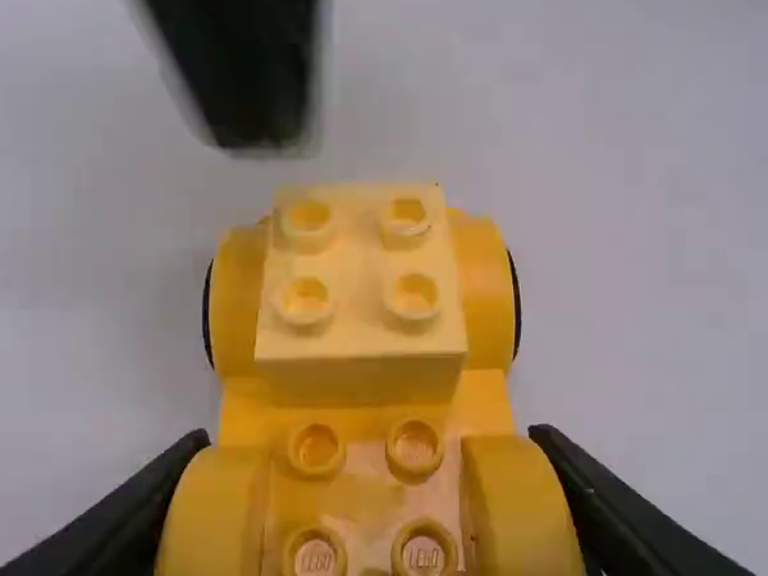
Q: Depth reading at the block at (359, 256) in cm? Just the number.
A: 8.4
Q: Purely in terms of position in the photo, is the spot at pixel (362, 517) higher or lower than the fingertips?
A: lower
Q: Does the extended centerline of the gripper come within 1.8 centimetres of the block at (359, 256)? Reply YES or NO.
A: NO
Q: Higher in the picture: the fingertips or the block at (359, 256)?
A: the block at (359, 256)
